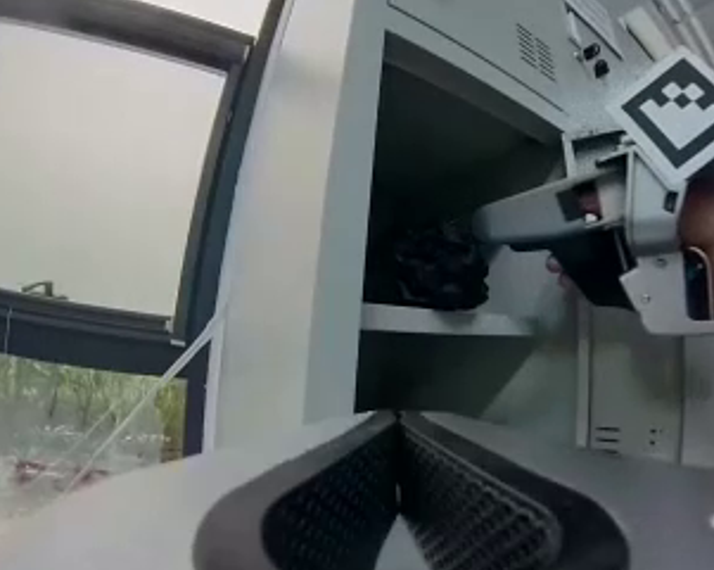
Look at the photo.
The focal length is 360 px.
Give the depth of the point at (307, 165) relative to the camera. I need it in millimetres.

254 mm or so.

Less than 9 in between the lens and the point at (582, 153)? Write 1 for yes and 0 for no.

0

